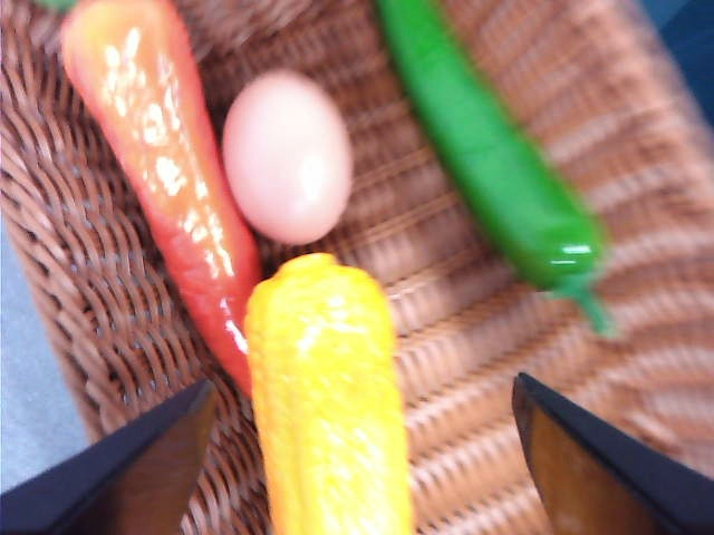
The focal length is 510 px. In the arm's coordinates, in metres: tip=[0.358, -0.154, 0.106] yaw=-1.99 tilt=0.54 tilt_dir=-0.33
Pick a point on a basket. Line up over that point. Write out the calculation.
Basket: pixel (470, 333)
Where the gripper would land: (373, 384)
Gap right in the image ≈ 0.036 m
Gap up in the image ≈ 0.017 m
Image right, in the arm's axes = (cos(yaw), sin(yaw)) = (cos(-1.99), sin(-1.99)) = (-0.407, -0.913)
Image up, in the arm's axes = (-sin(yaw), cos(yaw)) = (0.913, -0.407)
Move = gap right × image right + gap up × image up = 0.036 × (-0.407, -0.913) + 0.017 × (0.913, -0.407) = (0.001, -0.040) m
New position = tip + move = (0.358, -0.154) + (0.001, -0.040) = (0.359, -0.194) m
Distance to move = √(0.001² + (-0.040)²) = 0.040 m
Lined up before the move (within 0.02 m)? 0.040 ≥ 0.02, so no
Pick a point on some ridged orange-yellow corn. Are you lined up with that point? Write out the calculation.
Ridged orange-yellow corn: pixel (325, 401)
Where the gripper would land: (373, 384)
Gap right in the image ≈ -0.014 m
Gap up in the image ≈ -0.004 m
Image right, in the arm's axes = (cos(yaw), sin(yaw)) = (cos(-1.99), sin(-1.99)) = (-0.407, -0.913)
Image up, in the arm's axes = (-sin(yaw), cos(yaw)) = (0.913, -0.407)
Move = gap right × image right + gap up × image up = -0.014 × (-0.407, -0.913) + (-0.004) × (0.913, -0.407) = (0.002, 0.014) m
New position = tip + move = (0.358, -0.154) + (0.002, 0.014) = (0.360, -0.140) m
Distance to move = √(0.002² + 0.014²) = 0.014 m
Lined up (within 0.02 m)? 0.014 < 0.02, so yes
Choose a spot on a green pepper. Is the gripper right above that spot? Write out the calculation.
Green pepper: pixel (490, 168)
Where the gripper would land: (373, 384)
Gap right in the image ≈ 0.040 m
Gap up in the image ≈ 0.073 m
Image right, in the arm's axes = (cos(yaw), sin(yaw)) = (cos(-1.99), sin(-1.99)) = (-0.407, -0.913)
Image up, in the arm's axes = (-sin(yaw), cos(yaw)) = (0.913, -0.407)
Move = gap right × image right + gap up × image up = 0.040 × (-0.407, -0.913) + 0.073 × (0.913, -0.407) = (0.050, -0.066) m
New position = tip + move = (0.358, -0.154) + (0.050, -0.066) = (0.408, -0.220) m
Distance to move = √(0.050² + (-0.066)²) = 0.083 m
Lined up (within 0.02 m)? 0.083 ≥ 0.02, so no
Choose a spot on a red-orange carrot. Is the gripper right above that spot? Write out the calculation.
Red-orange carrot: pixel (167, 190)
Where the gripper would land: (373, 384)
Gap right in the image ≈ -0.066 m
Gap up in the image ≈ 0.062 m
Image right, in the arm's axes = (cos(yaw), sin(yaw)) = (cos(-1.99), sin(-1.99)) = (-0.407, -0.913)
Image up, in the arm's axes = (-sin(yaw), cos(yaw)) = (0.913, -0.407)
Move = gap right × image right + gap up × image up = -0.066 × (-0.407, -0.913) + 0.062 × (0.913, -0.407) = (0.083, 0.035) m
New position = tip + move = (0.358, -0.154) + (0.083, 0.035) = (0.441, -0.119) m
Distance to move = √(0.083² + 0.035²) = 0.090 m
Lined up (within 0.02 m)? 0.090 ≥ 0.02, so no
